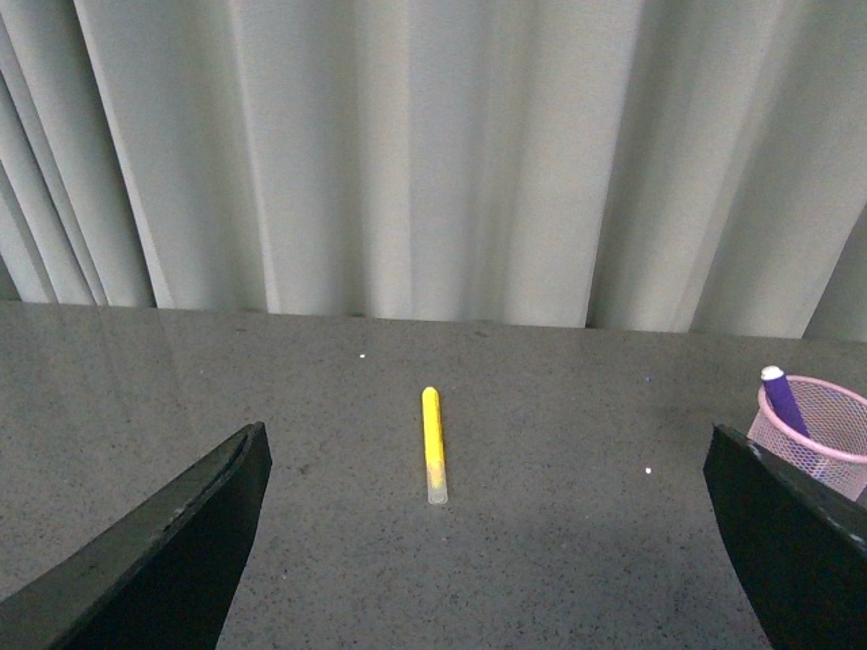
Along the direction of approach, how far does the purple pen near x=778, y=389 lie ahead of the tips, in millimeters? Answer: 244 millimeters
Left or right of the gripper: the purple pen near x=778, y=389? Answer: right
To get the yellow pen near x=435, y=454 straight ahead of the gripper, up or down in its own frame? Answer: down
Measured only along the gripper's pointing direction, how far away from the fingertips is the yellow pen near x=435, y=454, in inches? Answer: 10.6 inches
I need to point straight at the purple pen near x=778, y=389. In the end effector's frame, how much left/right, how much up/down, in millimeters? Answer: right: 247 millimeters / down: 164 millimeters
